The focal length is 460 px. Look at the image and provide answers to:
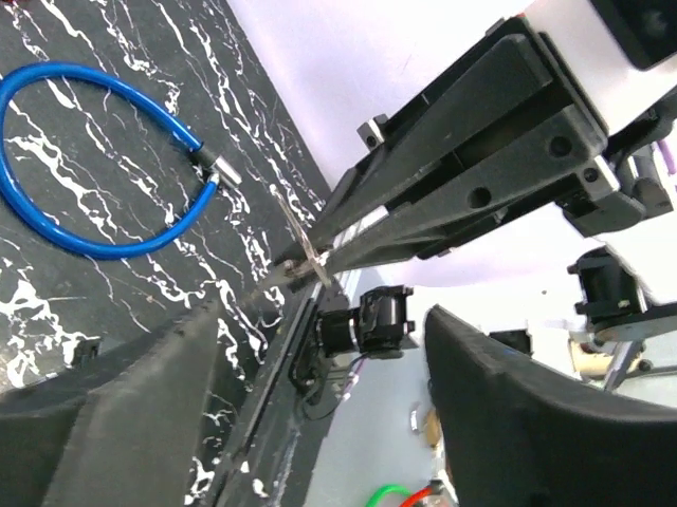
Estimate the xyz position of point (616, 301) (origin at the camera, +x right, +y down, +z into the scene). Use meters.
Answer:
(0.283, 0.049, 0.470)

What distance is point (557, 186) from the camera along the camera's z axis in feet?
0.621

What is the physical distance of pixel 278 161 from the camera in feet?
2.183

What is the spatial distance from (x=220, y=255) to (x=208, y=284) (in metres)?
0.041

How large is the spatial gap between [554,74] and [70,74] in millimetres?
387

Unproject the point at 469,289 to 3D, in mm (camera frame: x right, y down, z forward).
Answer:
(158, 44, 558)

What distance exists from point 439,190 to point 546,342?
0.390 m

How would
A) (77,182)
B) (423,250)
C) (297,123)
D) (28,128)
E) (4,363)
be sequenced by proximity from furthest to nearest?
(297,123) > (77,182) > (28,128) > (4,363) > (423,250)

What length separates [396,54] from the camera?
675 mm

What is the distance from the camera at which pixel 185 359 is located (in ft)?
0.356

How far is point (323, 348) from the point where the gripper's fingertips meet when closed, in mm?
498

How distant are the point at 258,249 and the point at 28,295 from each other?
0.941 ft

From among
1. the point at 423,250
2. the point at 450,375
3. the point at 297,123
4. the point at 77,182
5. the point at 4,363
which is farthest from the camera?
the point at 297,123

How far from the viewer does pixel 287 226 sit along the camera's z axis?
647 millimetres

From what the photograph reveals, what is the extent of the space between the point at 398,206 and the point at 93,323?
0.951 feet

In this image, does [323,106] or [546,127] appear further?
[323,106]

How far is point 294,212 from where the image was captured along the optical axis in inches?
26.57

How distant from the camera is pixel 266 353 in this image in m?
0.546

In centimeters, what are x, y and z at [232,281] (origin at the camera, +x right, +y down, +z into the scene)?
(-12.2, 3.2, 52.0)

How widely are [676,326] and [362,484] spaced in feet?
1.520

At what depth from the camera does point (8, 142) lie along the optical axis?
13.03 inches

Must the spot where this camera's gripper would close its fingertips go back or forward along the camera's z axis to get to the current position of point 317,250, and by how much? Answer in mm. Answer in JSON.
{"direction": "forward", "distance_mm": 31}

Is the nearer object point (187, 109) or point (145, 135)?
point (145, 135)

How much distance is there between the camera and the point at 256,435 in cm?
50.2

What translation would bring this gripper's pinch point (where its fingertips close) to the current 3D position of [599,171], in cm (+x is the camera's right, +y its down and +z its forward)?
(10.6, -5.0, 2.7)

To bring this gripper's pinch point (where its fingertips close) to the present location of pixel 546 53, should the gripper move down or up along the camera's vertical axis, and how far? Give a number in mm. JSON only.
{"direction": "up", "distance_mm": 89}
